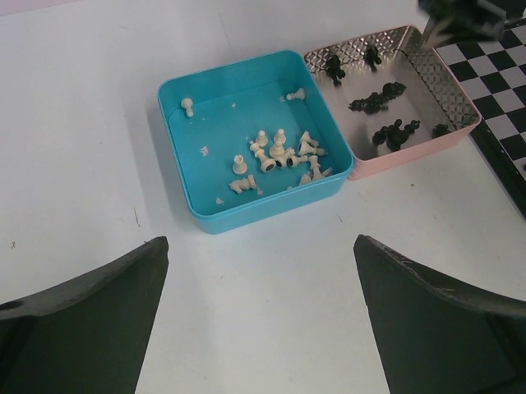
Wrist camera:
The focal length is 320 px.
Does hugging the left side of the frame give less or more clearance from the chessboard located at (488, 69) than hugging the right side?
More
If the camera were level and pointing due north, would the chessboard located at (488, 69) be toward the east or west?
East
